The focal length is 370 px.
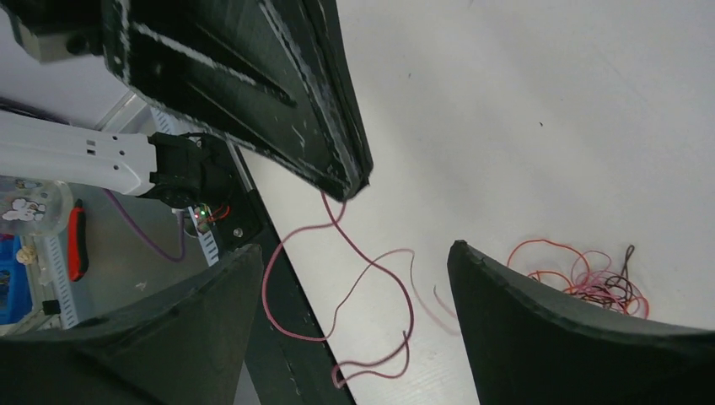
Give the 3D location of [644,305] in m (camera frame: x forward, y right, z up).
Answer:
(0.347, 0.276, -0.095)

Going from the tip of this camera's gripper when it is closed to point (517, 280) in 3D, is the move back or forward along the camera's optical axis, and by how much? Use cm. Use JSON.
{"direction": "back", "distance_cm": 4.9}

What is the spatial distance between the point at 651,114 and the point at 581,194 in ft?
0.337

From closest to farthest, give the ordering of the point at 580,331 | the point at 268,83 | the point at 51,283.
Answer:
the point at 580,331 → the point at 268,83 → the point at 51,283

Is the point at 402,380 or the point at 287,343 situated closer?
the point at 402,380

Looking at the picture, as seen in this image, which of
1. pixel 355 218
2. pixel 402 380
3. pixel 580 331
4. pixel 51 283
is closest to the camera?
pixel 580 331

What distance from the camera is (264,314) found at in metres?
0.514

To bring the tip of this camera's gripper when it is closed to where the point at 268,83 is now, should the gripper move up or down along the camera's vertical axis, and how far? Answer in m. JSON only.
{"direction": "up", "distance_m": 0.056}

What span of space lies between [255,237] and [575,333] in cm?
51.5

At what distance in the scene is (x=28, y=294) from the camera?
87.6 cm

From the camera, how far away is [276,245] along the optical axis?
0.523 meters

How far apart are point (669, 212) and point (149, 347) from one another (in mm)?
441

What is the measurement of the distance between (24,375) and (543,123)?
1.475 ft

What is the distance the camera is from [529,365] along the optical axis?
3.10 inches

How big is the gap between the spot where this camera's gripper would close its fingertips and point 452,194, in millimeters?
306

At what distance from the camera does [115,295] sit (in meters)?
0.649

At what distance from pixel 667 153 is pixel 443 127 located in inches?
8.86

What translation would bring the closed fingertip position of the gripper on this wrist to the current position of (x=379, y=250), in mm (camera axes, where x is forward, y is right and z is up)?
(310, 29, -38)

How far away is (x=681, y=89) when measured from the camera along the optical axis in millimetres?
357

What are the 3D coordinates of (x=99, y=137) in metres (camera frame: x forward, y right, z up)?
(0.402, -0.288, 0.077)

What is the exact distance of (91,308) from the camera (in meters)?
0.670

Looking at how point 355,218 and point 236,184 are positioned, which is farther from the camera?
point 236,184

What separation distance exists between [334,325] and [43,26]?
0.427 metres

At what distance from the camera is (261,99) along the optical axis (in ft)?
0.390

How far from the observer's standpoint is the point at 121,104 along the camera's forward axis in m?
0.715

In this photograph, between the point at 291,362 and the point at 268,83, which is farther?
the point at 291,362

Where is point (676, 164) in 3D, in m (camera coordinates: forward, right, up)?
(0.351, 0.310, 0.040)
